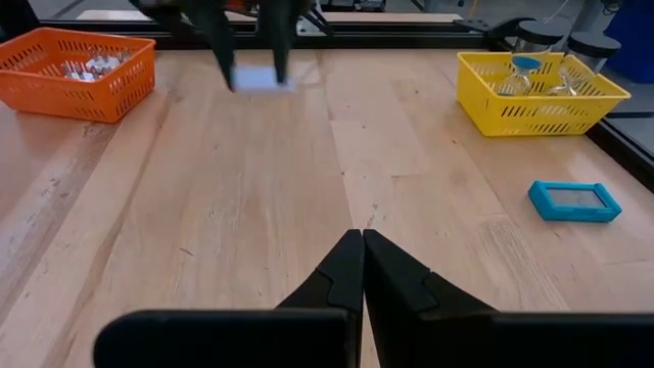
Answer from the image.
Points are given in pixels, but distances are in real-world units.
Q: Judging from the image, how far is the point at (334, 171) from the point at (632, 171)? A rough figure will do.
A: 307 millimetres.
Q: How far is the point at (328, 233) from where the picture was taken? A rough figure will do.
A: 271 millimetres.
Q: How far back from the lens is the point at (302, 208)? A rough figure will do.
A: 289 millimetres.
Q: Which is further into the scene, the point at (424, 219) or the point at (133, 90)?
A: The point at (133, 90).
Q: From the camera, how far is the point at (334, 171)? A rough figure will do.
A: 326 millimetres.
